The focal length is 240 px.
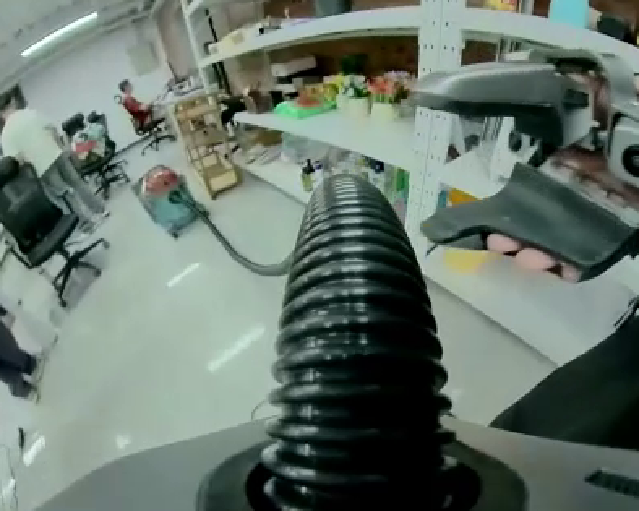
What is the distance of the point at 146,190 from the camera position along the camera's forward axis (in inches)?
63.57

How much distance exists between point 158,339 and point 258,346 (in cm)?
60.4

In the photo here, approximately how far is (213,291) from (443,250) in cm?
118.2

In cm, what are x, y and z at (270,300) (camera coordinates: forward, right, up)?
(119.3, -24.4, -21.8)

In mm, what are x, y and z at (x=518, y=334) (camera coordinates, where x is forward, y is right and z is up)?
(721, 749, -290)

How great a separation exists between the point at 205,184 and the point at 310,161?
1.05 meters

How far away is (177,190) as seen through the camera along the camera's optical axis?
1676 mm

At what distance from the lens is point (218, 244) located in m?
1.61

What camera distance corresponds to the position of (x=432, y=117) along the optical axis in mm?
600

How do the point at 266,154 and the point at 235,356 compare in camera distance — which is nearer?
the point at 235,356

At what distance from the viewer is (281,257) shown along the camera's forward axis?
1398 millimetres

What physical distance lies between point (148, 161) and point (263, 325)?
4.09 meters

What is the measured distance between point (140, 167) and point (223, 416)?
164.25 inches

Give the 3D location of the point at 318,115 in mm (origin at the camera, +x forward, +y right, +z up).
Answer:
(1219, -19, 724)

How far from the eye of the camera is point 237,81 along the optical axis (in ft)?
8.84

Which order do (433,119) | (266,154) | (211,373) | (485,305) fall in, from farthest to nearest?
1. (266,154)
2. (211,373)
3. (485,305)
4. (433,119)

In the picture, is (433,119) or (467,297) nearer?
(433,119)

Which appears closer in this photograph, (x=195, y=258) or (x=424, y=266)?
(x=424, y=266)

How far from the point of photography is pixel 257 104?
1.41 meters

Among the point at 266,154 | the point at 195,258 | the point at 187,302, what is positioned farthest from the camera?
the point at 266,154

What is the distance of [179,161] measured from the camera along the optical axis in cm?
317.6

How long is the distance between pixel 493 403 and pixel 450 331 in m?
0.33

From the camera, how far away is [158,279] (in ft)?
4.92
